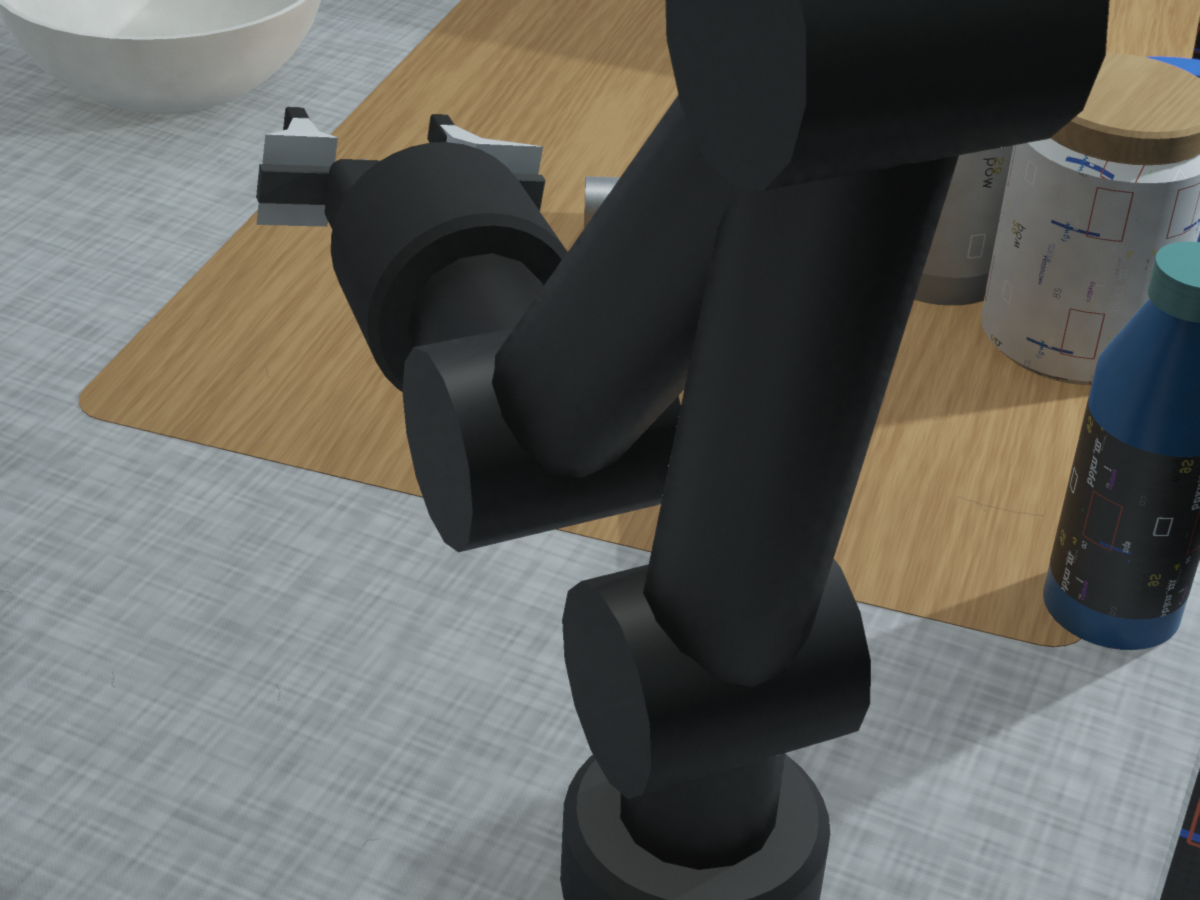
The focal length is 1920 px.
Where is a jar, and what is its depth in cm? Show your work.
Position in the image: (1094, 218)
Opposite edges: (1069, 382), (1131, 55)
Size in pixels = √((1131 − 1069)² + (382 − 55)²) = 333 px
Real size ≈ 14.0 cm
Distance from the camera = focal length × real size / size in pixels = 1920 × 14.0 / 333 = 80.7 cm
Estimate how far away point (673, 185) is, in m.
0.428
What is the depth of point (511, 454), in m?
0.543
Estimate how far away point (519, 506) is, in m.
0.551
